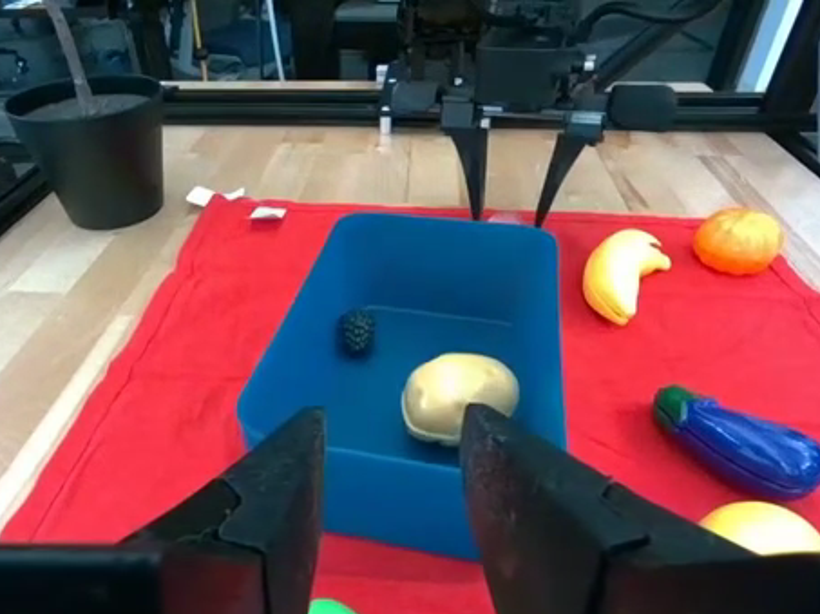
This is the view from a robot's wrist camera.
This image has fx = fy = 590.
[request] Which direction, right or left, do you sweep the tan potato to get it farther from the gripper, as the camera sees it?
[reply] right
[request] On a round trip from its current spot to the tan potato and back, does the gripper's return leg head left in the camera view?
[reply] yes
